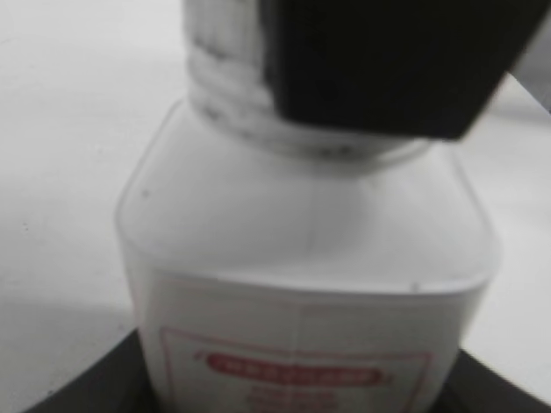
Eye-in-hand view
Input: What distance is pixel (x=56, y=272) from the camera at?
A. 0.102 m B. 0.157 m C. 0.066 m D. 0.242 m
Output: B.
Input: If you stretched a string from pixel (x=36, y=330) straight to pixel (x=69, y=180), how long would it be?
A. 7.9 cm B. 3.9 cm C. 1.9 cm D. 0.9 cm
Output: A.
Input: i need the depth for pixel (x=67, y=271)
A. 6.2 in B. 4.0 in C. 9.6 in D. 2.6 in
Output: A.
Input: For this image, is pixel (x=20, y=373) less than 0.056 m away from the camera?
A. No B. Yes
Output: A.
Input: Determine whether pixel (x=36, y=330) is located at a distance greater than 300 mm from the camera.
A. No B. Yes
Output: A.
